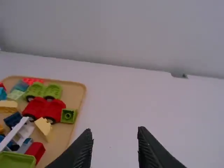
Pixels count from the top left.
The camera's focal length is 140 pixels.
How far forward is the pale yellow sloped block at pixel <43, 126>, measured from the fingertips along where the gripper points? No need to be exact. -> 16 centimetres
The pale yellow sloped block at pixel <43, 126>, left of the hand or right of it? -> left
